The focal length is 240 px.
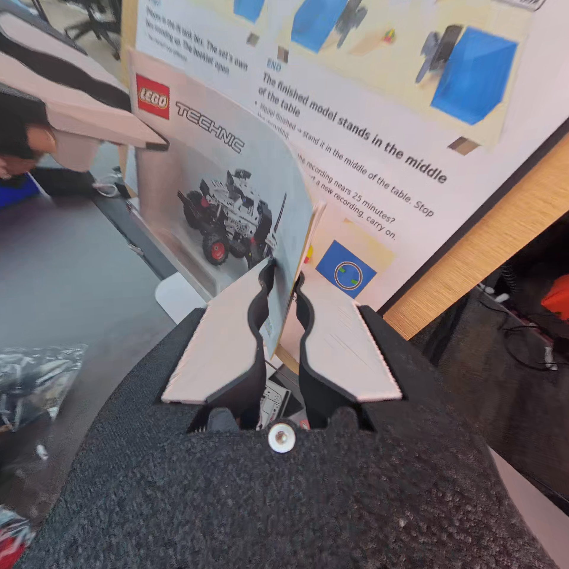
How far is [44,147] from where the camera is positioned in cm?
16.1

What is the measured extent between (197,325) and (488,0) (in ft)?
0.518

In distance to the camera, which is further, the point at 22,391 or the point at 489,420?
the point at 489,420

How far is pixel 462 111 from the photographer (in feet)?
0.318

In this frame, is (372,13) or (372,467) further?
(372,13)

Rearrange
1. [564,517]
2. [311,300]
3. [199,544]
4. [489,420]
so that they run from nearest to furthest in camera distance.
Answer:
[199,544], [311,300], [564,517], [489,420]

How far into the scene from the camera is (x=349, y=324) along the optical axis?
8.8 cm

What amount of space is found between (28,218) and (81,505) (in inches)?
22.68

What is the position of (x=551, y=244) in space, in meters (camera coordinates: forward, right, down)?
(1.436, 1.607, -0.238)

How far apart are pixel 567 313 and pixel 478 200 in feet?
6.283

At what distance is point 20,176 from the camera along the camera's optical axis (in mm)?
211

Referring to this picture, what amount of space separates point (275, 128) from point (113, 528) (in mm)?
171

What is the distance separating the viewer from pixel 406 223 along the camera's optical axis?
118 mm

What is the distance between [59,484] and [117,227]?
37.1 centimetres

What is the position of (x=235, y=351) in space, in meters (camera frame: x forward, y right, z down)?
(0.076, -0.016, 0.021)

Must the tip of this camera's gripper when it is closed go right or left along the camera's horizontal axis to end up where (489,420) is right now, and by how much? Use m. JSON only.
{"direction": "right", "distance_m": 0.878}

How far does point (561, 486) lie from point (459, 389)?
447 millimetres

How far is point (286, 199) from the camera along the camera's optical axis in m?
0.135

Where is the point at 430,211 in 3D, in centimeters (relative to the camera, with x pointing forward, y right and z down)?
(11.1, 6.8, -3.4)

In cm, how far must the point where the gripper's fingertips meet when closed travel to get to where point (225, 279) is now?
7.1

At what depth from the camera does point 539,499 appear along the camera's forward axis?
298 mm

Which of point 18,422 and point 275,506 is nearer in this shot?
point 275,506

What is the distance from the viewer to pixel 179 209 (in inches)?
8.27

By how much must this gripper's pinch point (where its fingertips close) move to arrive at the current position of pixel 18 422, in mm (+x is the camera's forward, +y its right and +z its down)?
(102, -284, 161)

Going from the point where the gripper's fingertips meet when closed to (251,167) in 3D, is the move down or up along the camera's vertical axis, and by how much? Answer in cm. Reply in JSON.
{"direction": "up", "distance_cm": 6.1}

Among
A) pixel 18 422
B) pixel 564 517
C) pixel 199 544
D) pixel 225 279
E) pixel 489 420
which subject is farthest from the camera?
pixel 489 420

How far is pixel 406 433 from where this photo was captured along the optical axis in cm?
5.6
